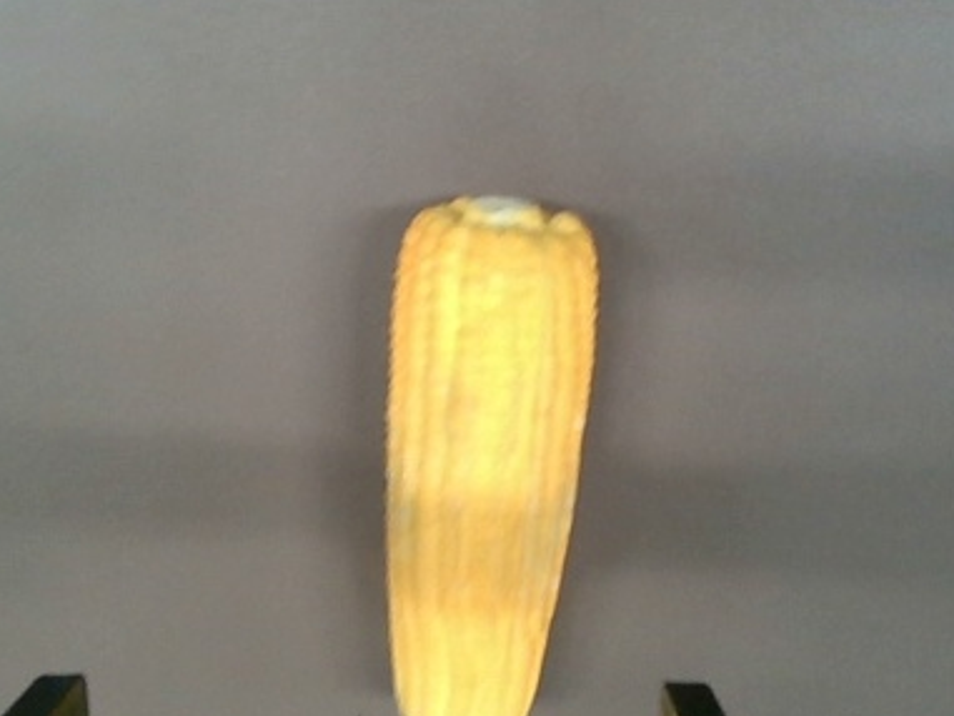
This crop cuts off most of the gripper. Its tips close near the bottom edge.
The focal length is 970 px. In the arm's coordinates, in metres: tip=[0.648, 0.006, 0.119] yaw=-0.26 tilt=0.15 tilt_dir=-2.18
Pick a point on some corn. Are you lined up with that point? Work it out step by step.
Corn: pixel (489, 474)
Going straight down, the gripper lands at: (416, 510)
Offset right in the picture ~ 0.018 m
Offset up in the picture ~ 0.011 m
Picture right, in the arm's axes = (cos(yaw), sin(yaw)) = (cos(-0.26), sin(-0.26)) = (0.966, -0.257)
Picture up, in the arm's axes = (-sin(yaw), cos(yaw)) = (0.257, 0.966)
Move = offset right * picture right + offset up * picture up = 0.018 * (0.966, -0.257) + 0.011 * (0.257, 0.966) = (0.020, 0.006) m
Goal = tip + move = (0.648, 0.006) + (0.020, 0.006) = (0.668, 0.012) m
Length of the move = sqrt(0.020**2 + 0.006**2) = 0.021 m
Lined up (within 0.02 m)? 0.021 >= 0.02, so no
